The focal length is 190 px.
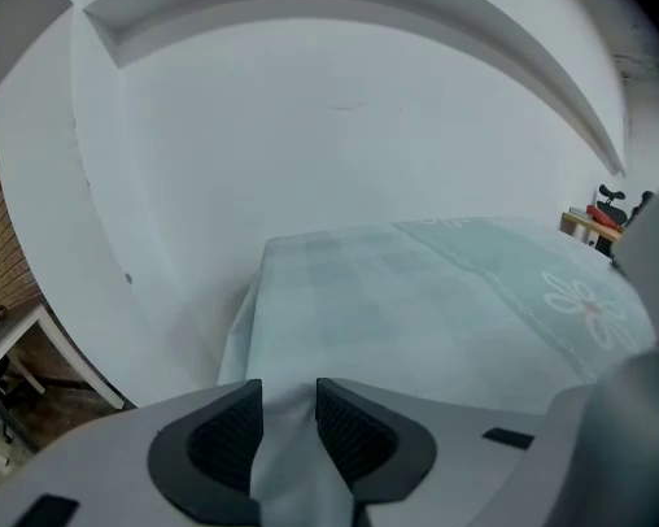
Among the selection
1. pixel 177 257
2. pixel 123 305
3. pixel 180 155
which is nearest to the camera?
pixel 123 305

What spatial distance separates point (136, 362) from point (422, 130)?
1.166 metres

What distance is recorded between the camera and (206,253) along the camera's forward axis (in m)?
0.530

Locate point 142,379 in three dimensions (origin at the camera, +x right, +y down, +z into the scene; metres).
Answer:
(-0.625, 0.389, 0.404)

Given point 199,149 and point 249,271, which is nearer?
point 199,149

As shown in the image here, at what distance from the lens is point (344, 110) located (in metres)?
0.475

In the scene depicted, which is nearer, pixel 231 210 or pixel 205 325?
pixel 231 210

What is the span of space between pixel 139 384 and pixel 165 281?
16.57 inches

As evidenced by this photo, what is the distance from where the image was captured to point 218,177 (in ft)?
1.504

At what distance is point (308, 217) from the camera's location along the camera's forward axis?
575 mm

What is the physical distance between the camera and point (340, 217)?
60.1 centimetres

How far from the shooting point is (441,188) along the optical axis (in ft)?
2.128

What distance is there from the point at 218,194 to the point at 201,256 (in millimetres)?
202

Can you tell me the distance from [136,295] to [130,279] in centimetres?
4.5

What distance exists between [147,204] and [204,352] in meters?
0.574

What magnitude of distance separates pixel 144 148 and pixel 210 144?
0.195 meters

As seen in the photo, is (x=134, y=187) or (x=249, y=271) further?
(x=249, y=271)

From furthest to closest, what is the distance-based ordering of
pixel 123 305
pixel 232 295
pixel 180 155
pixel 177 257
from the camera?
pixel 232 295, pixel 177 257, pixel 180 155, pixel 123 305

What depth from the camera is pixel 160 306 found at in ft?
1.377

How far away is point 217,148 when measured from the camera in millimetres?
428

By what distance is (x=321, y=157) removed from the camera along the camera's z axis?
1.687 ft

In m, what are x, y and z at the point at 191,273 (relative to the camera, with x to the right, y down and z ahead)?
(-0.445, 0.023, 0.535)

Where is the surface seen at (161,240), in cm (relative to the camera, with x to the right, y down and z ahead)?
(-47.6, -7.9, 43.8)
